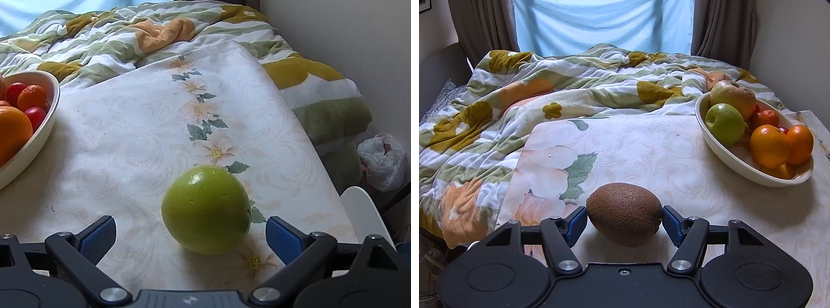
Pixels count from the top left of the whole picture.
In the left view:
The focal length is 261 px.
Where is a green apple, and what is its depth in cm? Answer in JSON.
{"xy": [206, 210], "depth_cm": 13.1}
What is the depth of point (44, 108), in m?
0.25
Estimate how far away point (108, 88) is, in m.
0.29
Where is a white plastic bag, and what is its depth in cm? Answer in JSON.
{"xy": [383, 161], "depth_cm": 52.4}
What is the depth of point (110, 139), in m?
0.23
